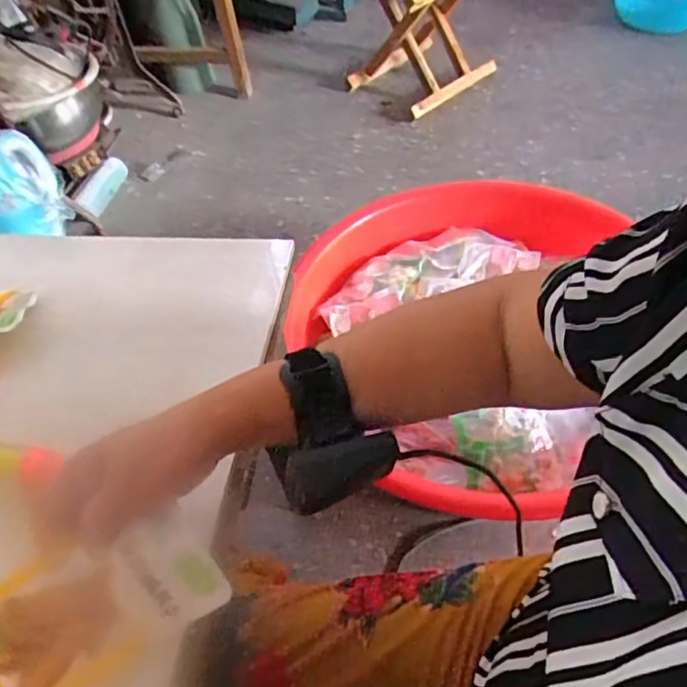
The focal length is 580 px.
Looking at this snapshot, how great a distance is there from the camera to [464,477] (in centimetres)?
75.3

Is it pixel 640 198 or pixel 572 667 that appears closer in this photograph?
pixel 572 667

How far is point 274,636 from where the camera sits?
427 millimetres

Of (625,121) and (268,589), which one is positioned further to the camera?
(625,121)

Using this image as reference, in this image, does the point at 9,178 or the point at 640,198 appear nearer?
the point at 9,178

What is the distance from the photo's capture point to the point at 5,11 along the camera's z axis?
145.3 cm

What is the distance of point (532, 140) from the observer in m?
1.397

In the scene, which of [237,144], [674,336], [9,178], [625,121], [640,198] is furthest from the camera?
[237,144]

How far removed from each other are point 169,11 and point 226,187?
558 mm

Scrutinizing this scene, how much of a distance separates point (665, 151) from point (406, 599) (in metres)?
1.286

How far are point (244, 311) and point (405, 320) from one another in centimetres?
20.0

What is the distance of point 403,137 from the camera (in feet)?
4.788

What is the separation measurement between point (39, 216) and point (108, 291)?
74.2cm

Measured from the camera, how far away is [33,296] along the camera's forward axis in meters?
0.540

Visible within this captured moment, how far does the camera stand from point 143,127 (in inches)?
65.59

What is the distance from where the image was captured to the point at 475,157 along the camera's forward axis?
1.453m

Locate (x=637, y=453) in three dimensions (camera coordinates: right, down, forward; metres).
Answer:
(0.124, 0.046, 0.238)

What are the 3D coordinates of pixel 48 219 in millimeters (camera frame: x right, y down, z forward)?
(-585, -246, 1185)

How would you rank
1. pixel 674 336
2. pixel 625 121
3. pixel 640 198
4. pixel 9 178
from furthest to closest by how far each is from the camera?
1. pixel 625 121
2. pixel 640 198
3. pixel 9 178
4. pixel 674 336

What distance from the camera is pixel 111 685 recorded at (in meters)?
0.328

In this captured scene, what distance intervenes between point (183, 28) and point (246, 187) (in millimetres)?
555

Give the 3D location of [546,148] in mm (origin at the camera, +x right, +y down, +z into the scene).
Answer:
(475, -455, 1347)

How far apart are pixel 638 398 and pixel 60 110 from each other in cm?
144.1
